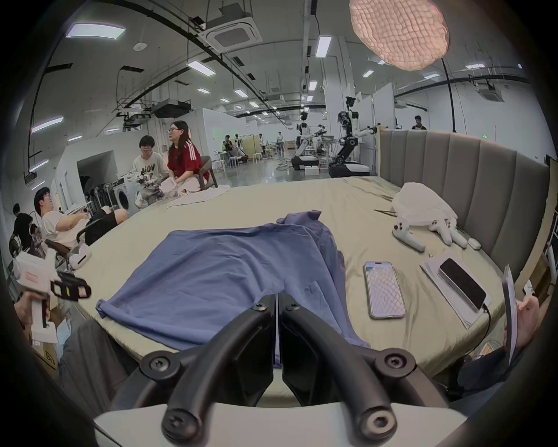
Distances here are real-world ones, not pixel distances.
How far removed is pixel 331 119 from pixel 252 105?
3.92 m

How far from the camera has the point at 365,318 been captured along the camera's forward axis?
0.779ft

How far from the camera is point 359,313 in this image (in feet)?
0.81

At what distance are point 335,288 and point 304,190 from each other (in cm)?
70.5

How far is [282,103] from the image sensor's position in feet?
21.02

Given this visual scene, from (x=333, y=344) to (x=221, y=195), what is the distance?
1.09 metres

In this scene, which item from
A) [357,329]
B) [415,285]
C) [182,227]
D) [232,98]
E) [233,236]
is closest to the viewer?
[357,329]

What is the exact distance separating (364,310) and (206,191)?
1.22m

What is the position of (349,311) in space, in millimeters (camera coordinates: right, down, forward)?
(128, 159, 258)

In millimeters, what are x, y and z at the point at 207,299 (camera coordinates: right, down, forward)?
(-153, 162, 310)

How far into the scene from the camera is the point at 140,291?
1.051ft

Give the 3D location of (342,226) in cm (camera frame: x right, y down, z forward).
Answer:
(20.8, 0.9, 52.0)

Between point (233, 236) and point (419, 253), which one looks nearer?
point (419, 253)

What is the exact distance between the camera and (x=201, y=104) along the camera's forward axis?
19.110 feet

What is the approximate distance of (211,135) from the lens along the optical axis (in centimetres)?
618.1

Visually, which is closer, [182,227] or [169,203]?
[182,227]

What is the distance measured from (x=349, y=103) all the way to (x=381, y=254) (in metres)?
2.83

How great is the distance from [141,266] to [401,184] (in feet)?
4.23

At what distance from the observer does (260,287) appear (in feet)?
1.11

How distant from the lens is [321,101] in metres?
5.91

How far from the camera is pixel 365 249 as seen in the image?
403 mm

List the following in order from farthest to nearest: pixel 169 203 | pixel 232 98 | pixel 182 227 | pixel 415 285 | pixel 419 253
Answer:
pixel 232 98, pixel 169 203, pixel 182 227, pixel 419 253, pixel 415 285

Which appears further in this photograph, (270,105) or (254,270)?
(270,105)
